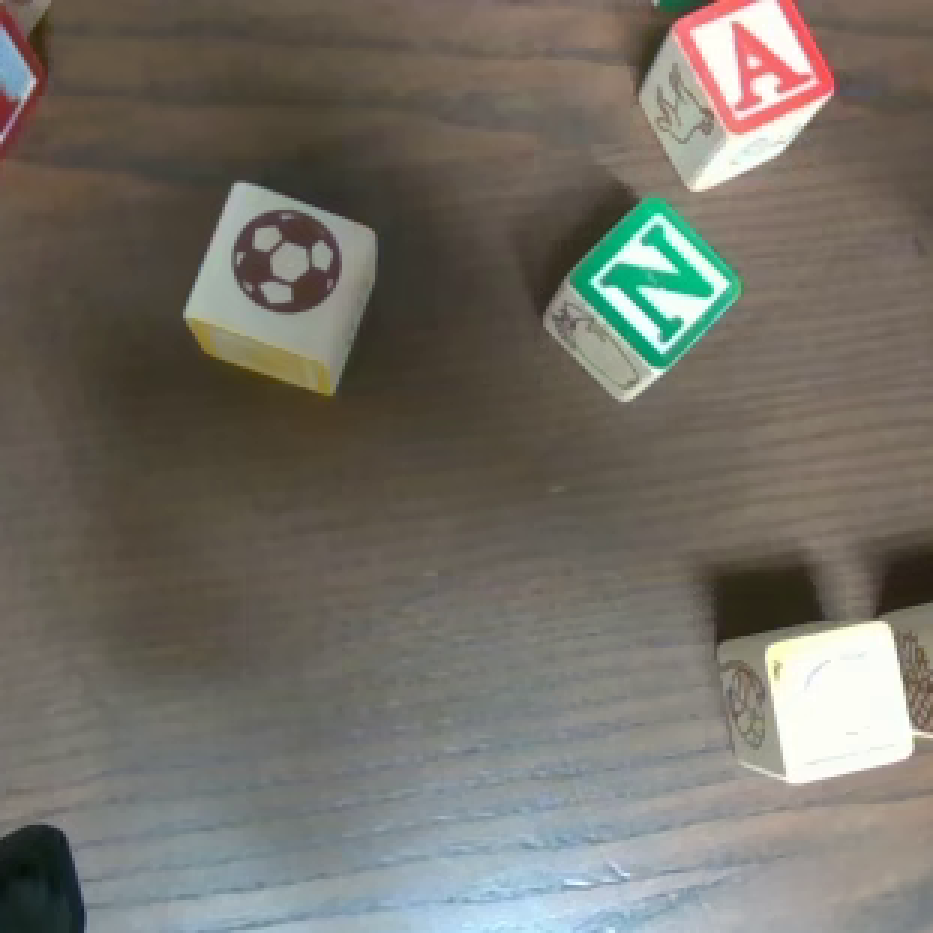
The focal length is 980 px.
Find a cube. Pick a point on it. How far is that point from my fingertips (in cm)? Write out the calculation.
Where the fingertips would meet: pixel (531, 886), depth ≈ 9.5 cm
Cube: pixel (283, 286), depth ≈ 19.3 cm
Forward = object depth - fingertip depth = 19.3 - 9.5 = 9.8 cm
Right of the fingertips ≈ -5.0 cm
Down from the fingertips ≈ -8.4 cm
Straight-line distance = √(forward² + right² + down²) = √(9.8² + (-5.0)² + (-8.4)²) = 13.8 cm
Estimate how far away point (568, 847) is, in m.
0.224
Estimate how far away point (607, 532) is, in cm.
23.2
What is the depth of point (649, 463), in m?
0.235
